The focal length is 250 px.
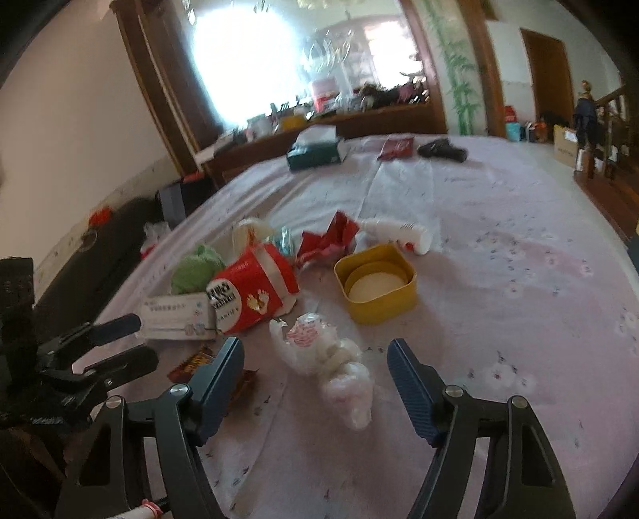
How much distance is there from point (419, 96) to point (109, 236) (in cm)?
158.3

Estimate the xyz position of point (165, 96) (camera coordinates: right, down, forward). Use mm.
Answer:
(-915, -1102, 996)

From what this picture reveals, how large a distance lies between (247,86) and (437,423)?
5.803ft

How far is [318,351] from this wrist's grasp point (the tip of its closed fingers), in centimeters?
2.1

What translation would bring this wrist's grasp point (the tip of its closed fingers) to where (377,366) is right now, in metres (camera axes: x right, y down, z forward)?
(0.045, 0.030, 0.037)

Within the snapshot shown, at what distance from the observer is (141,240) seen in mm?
1104

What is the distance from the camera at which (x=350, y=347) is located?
150 mm

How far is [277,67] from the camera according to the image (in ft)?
4.056

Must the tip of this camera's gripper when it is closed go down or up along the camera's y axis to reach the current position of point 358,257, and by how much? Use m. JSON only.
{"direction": "up", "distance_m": 0.053}

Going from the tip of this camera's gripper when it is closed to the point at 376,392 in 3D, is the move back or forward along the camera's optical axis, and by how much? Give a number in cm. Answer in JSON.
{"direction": "forward", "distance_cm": 2.1}

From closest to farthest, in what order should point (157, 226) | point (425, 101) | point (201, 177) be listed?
point (425, 101) < point (157, 226) < point (201, 177)

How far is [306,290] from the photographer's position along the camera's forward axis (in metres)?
0.253

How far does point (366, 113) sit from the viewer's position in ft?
2.371

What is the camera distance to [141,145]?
3.643ft

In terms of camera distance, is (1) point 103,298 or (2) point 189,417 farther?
(1) point 103,298

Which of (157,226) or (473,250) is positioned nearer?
(473,250)

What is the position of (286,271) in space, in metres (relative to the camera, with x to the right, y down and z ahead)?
(-0.028, -0.003, 0.243)

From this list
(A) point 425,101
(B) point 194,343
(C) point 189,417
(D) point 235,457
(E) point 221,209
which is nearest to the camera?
(C) point 189,417

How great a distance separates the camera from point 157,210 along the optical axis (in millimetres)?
1168

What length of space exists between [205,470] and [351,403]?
12.6 cm

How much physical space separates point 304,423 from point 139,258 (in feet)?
4.280

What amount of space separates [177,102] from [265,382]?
1505 millimetres

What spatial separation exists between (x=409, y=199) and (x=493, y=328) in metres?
0.238

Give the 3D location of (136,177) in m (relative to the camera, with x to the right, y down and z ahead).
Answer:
(-1.155, -0.636, 1.193)

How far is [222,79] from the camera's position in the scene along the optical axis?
3.523ft

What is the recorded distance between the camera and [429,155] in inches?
17.32
